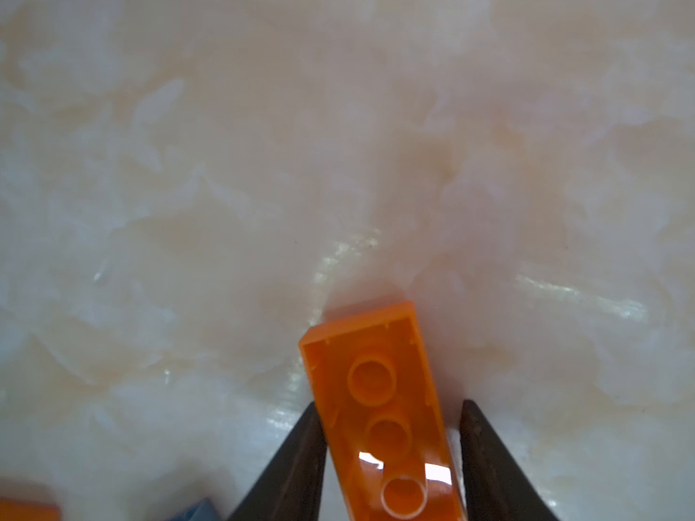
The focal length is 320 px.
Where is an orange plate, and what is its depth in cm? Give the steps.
Pixel: (354, 374)
Opposite edges: (327, 439), (439, 410)
Span in the image = √((439 − 327)² + (439 − 410)²) = 116 px
True span ≈ 3.1 cm
Distance from the camera = focal length × true span ÷ span in the image = 320 × 3.1 ÷ 116 = 8.6 cm
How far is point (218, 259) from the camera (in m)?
0.099
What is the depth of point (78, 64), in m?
0.096
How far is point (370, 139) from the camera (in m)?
0.093
